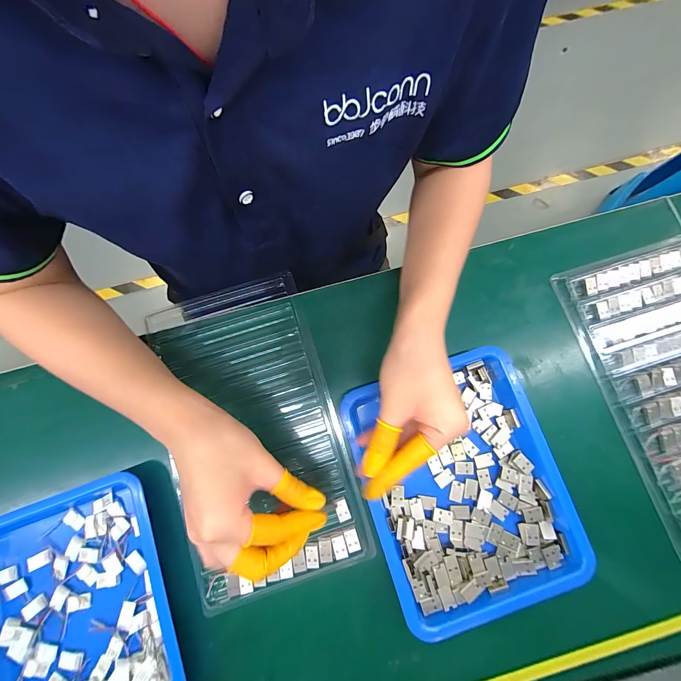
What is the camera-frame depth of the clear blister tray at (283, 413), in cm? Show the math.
Opposite edges: (208, 301), (269, 590)
True span parallel to the image plane ~ 29.8 cm
Span in the image = sqrt((269 - 208)**2 + (590 - 301)**2) = 295 px
Focal length ~ 310 px
Distance from the camera = focal length * true span / span in the image = 310 * 29.8 / 295 = 31.3 cm
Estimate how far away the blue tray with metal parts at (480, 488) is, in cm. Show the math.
Opposite edges: (455, 355), (537, 603)
True span parallel to the image plane ~ 24.5 cm
Span in the image = sqrt((537 - 455)**2 + (603 - 355)**2) = 261 px
Distance from the camera = focal length * true span / span in the image = 310 * 24.5 / 261 = 29.1 cm
